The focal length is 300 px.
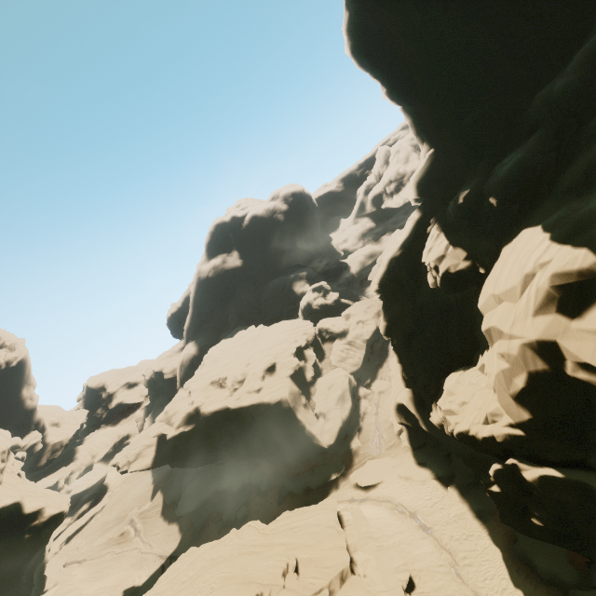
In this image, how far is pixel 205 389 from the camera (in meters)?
46.5

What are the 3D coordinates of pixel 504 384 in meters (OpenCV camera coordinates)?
(9.77, 4.08, 14.12)

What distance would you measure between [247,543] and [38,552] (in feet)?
114

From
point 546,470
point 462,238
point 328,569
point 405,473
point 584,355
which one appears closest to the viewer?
point 584,355

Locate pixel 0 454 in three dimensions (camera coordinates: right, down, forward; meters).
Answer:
(-41.84, 22.07, 41.91)

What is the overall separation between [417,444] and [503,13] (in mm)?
34108

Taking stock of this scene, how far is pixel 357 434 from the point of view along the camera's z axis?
37062 mm

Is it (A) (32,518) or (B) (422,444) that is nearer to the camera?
(B) (422,444)

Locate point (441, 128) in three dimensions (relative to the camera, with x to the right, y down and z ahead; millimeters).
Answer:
(9754, -11522, 20203)

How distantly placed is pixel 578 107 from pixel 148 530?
75647 millimetres

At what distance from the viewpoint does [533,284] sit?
1250cm

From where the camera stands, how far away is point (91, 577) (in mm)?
48062

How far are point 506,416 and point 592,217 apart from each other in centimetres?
936

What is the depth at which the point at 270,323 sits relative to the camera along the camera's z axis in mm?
69562

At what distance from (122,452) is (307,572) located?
1586 inches

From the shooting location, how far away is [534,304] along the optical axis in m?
12.3

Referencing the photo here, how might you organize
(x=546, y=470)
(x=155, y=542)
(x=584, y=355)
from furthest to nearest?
(x=155, y=542) → (x=546, y=470) → (x=584, y=355)

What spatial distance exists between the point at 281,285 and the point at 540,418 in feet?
206

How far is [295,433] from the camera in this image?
123ft

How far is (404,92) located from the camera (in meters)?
19.7

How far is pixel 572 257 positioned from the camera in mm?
11352

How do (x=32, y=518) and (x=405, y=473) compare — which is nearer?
(x=405, y=473)

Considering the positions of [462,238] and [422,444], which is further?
[422,444]
